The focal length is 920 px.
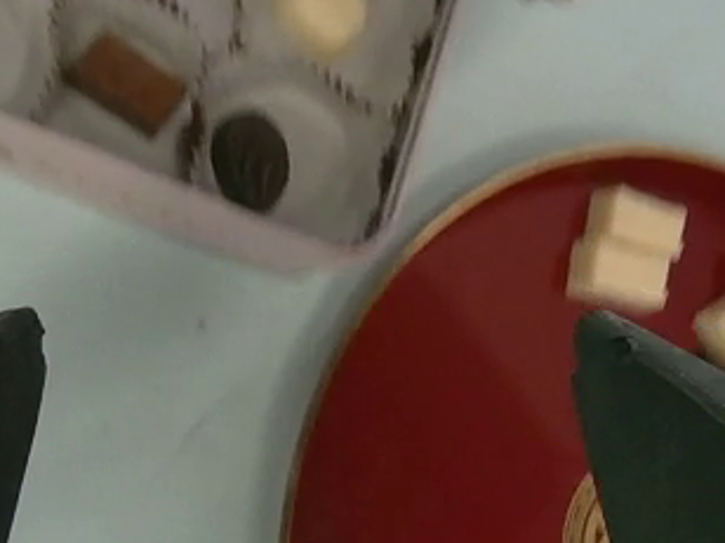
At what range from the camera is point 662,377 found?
0.12 metres

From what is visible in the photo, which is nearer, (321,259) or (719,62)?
(321,259)

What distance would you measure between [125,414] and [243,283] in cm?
5.8

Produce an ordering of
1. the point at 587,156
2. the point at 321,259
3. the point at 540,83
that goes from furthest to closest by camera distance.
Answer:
the point at 540,83 > the point at 587,156 > the point at 321,259

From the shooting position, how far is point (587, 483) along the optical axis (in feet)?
1.16

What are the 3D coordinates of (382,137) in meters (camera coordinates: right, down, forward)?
(0.006, -0.045, 0.305)

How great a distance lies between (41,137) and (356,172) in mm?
107

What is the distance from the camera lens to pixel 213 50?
0.29m

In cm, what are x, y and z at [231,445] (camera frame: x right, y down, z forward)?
(-4.4, 5.8, 30.8)

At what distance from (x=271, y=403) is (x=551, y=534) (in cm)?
11.7

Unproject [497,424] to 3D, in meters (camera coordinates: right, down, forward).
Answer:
(0.049, 0.055, 0.342)

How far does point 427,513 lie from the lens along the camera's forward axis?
328mm

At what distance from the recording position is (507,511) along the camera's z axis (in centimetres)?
34.0

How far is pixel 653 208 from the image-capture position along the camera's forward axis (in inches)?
14.21

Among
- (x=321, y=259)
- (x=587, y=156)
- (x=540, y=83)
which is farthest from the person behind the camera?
(x=540, y=83)

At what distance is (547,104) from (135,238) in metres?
0.17

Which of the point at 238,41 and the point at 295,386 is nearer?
the point at 238,41

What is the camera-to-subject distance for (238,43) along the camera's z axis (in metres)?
0.29

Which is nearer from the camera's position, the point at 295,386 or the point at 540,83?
the point at 295,386

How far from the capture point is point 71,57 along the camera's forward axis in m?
0.28

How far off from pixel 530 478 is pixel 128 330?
15.6cm

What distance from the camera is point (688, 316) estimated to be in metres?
0.38

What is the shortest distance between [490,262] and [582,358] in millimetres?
199
